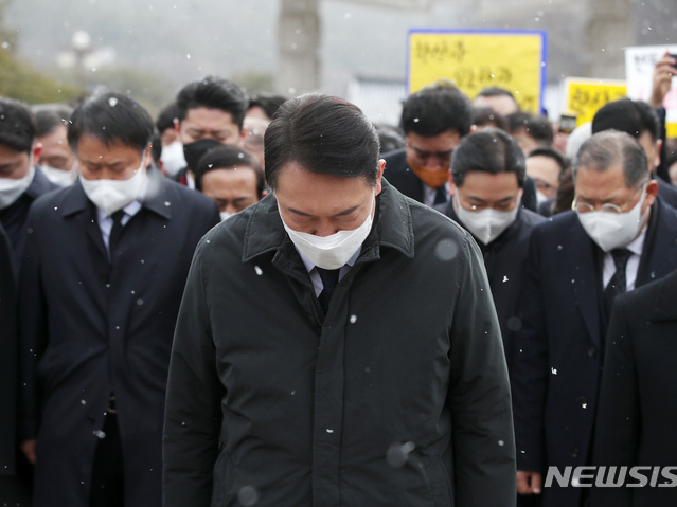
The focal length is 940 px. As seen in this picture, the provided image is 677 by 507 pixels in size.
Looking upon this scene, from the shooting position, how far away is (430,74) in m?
9.48

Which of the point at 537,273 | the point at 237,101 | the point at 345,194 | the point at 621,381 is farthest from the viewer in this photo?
the point at 237,101

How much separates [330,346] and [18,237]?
2.96 metres

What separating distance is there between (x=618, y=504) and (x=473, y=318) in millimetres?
1506

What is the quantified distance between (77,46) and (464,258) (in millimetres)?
25775

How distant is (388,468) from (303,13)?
1818cm

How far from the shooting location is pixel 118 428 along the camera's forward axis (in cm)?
415

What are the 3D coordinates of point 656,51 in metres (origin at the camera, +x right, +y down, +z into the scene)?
(2.75, -1.75, 8.17)

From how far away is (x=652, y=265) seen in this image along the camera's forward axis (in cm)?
422

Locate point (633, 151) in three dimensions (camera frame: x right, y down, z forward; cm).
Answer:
(135, -47, 432)

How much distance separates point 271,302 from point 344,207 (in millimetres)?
364

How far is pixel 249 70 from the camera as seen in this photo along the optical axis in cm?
5339

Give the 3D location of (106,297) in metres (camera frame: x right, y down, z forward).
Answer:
(-1.03, 0.20, 4.15)

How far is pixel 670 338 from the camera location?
3763 mm

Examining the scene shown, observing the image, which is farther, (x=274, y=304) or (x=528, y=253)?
(x=528, y=253)

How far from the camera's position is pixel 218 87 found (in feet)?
18.7

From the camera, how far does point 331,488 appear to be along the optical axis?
2.71 metres

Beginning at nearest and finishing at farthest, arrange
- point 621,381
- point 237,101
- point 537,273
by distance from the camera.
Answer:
1. point 621,381
2. point 537,273
3. point 237,101

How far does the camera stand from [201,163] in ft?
17.1

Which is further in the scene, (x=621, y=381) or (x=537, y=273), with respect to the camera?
(x=537, y=273)

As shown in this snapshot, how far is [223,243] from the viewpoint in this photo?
2871mm

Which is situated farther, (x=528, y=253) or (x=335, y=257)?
(x=528, y=253)

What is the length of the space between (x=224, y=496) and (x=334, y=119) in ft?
3.87
